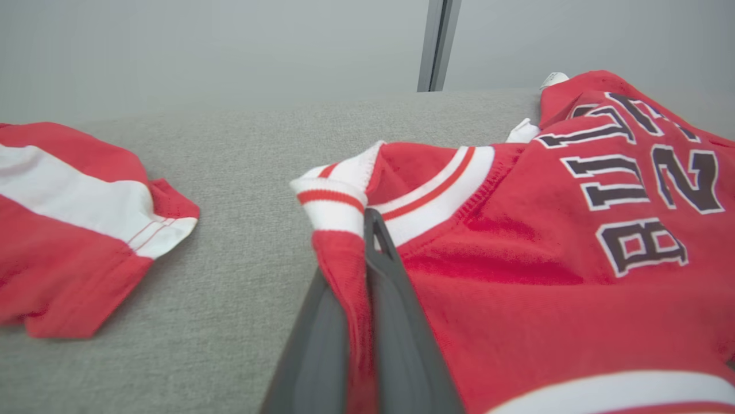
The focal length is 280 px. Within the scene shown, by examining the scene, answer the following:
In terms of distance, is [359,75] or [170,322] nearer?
[170,322]

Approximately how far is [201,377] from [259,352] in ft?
0.081

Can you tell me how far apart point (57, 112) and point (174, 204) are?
2.238 feet

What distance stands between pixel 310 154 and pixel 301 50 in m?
0.426

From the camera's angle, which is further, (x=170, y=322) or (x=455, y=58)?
(x=455, y=58)

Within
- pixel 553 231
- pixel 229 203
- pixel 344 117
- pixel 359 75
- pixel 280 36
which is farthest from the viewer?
pixel 359 75

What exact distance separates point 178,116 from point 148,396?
0.293 metres

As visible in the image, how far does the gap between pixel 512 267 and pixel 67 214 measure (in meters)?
0.257

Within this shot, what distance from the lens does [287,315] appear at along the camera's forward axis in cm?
13.5

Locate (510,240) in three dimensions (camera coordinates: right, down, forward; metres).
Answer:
(0.067, 0.019, 0.130)

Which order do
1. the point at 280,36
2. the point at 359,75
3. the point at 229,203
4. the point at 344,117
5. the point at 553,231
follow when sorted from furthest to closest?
the point at 359,75, the point at 280,36, the point at 344,117, the point at 229,203, the point at 553,231

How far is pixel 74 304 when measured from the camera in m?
0.120

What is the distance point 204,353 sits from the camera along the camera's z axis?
122 mm

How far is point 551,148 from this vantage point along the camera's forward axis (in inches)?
5.68

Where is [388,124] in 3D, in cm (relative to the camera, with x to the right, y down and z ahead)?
(2.1, -7.4, 27.6)

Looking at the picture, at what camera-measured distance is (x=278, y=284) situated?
5.76 inches

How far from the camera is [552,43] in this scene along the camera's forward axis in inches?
24.44

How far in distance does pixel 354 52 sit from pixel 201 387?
0.602 m

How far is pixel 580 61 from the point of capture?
65.6cm

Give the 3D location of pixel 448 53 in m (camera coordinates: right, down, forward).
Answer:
(0.178, -0.319, 0.607)

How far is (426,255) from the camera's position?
0.127m

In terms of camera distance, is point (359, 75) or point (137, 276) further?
point (359, 75)

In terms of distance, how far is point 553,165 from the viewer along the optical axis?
0.138 m
